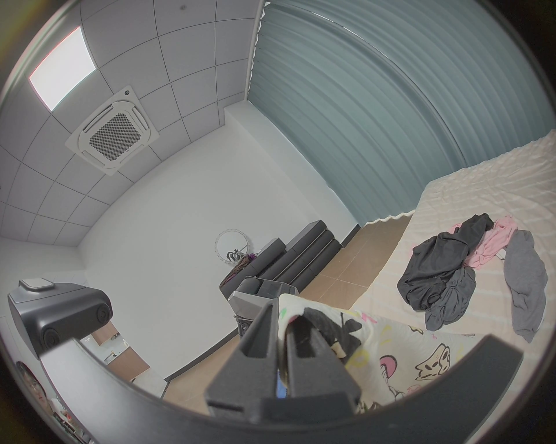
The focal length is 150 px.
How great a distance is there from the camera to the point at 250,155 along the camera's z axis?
239.6 centimetres

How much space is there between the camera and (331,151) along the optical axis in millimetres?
1754

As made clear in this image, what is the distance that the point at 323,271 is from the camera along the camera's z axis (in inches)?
75.72

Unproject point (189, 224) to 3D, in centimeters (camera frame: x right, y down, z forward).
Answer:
(-129.4, 3.6, 200.0)

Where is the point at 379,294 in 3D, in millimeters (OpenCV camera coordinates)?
(454, 321, 547)

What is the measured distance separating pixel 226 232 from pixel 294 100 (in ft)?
6.619

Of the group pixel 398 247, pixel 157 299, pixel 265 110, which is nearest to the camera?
pixel 398 247

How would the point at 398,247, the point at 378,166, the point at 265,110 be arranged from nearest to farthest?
the point at 398,247
the point at 378,166
the point at 265,110

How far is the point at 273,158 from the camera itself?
2057 millimetres

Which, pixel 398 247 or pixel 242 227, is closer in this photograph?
pixel 398 247

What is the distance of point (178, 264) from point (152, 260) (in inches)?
17.41

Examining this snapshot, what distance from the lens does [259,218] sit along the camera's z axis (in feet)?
7.429

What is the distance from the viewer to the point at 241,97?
6.768 ft

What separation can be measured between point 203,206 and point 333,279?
2.041 metres

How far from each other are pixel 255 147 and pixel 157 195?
1.717 meters

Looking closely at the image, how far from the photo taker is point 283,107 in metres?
1.776

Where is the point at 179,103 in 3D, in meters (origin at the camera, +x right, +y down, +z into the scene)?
(-1.273, -1.553, 1.402)

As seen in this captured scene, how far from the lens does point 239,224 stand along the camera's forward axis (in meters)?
2.181

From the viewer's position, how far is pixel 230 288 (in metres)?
1.614

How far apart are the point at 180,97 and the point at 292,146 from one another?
1.739 metres

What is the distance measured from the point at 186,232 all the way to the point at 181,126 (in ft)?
5.251

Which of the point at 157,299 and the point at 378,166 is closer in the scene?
the point at 378,166

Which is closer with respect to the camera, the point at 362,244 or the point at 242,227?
the point at 362,244
